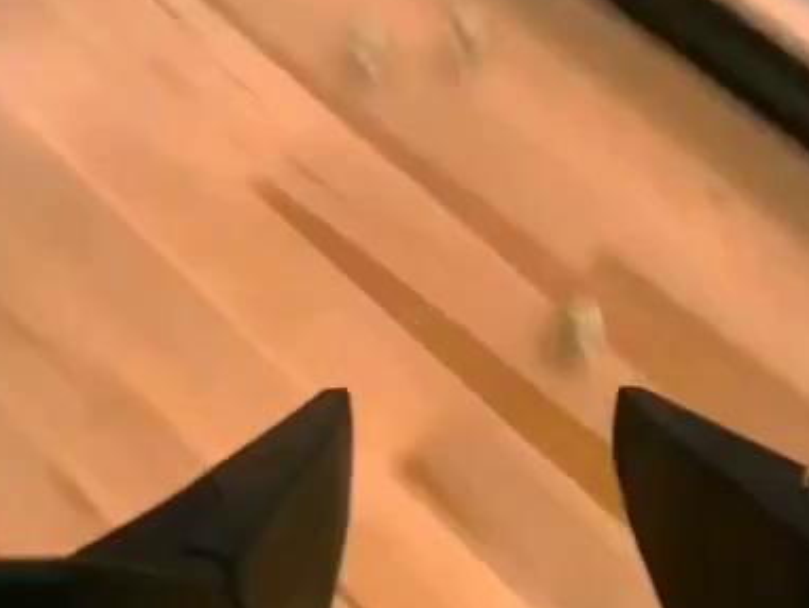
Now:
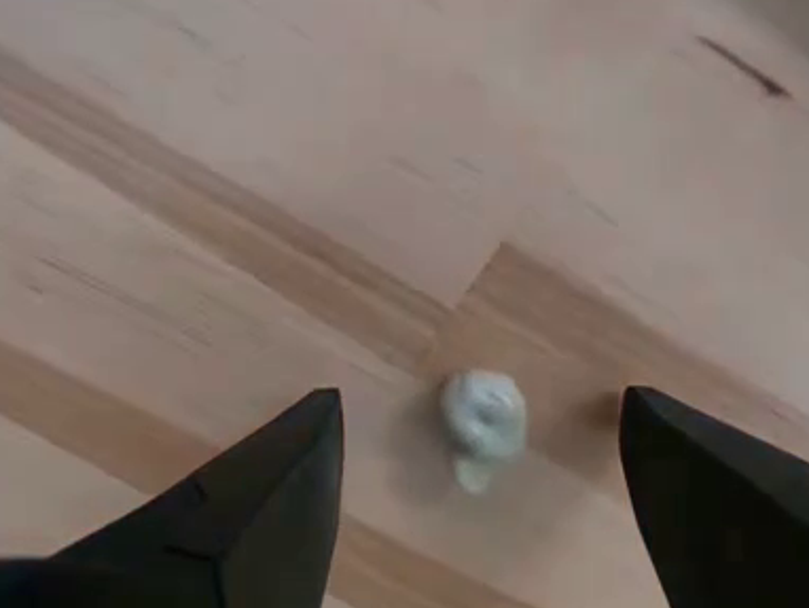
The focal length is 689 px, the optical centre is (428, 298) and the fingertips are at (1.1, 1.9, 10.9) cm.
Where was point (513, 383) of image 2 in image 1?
[599, 307]
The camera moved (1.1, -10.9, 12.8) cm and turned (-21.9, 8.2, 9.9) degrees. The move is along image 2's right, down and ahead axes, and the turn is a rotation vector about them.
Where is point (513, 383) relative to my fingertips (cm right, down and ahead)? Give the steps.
In image 1: (599, 307)
Lens distortion: small
With the camera's turn undone = (599, 307) rotated by (21.9, -8.2, -9.9) degrees = (481, 12)
Shift in y = 12 - 383 = -371 px
Pixels from centre = 12 - 298 = -286 px
Depth = (focal length × move down - pixels from centre × move ahead) / shift = (689 × (-10.9) - (-286) × 12.8) / (-371) = (-7510.1 - (-3660.8)) / (-371) = -3849.3 / (-371) = 10.4 cm
Right of the camera = (x - centre x) × depth / focal length = (513 - 428) × 10.4 / 689 = 1.3 cm
Down from the camera = (y - centre y) × depth / focal length = (383 - 298) × 10.4 / 689 = 1.3 cm
Offset = (right, down, depth) - fingertips = (1.3, 1.3, 10.4) - (1.1, 1.9, 10.9) = (0.2, -0.6, -0.5) cm
Would closing now pinch that exact spot? yes
